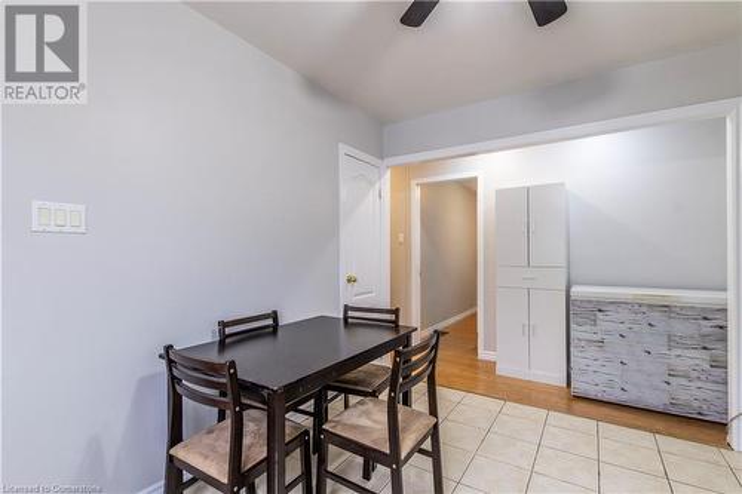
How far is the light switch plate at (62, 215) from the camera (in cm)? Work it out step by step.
Opposite edges: (31, 216), (86, 218)
Actual size ≈ 22.0 cm
Apparent size = √((86 − 31)² + (218 − 216)²) = 55 px
Focal length ≈ 340 px
Depth = focal length × actual size ÷ apparent size = 340 × 22.0 ÷ 55 = 136.0 cm
